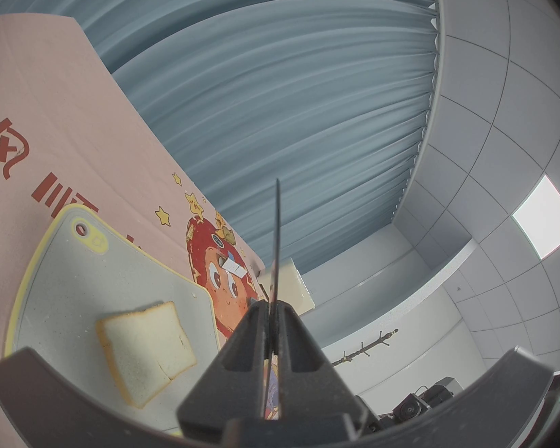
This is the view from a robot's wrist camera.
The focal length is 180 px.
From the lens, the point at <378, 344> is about 2.14 m away.
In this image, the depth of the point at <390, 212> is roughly 2.83 m.
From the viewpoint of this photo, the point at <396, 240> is 3.00 m away.
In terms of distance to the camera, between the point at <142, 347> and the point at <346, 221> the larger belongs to the point at <346, 221>.
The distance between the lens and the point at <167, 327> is 0.15 m.
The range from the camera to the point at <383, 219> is 2.90 m.
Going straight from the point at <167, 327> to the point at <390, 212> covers 3.38 m.
